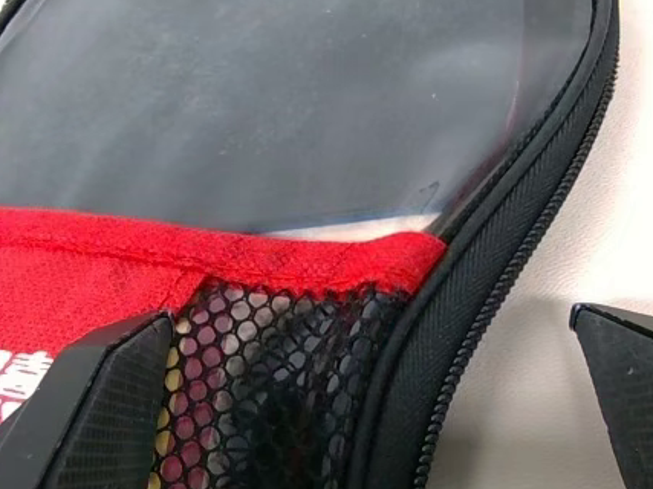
> Quick sanity check: the point at (x=309, y=3) more than 3 inches out from the camera? Reply YES or NO.
YES.
> how far is it the point at (x=357, y=306) to the point at (x=17, y=272)
Give it in inches. No need to be exact.
3
> From the point at (x=253, y=176), how far is the point at (x=328, y=408)? Give it in inches. No need to be exact.
2
> Find the distance between the point at (x=17, y=272) and the camera. Give it in inches. No need to be exact.
5
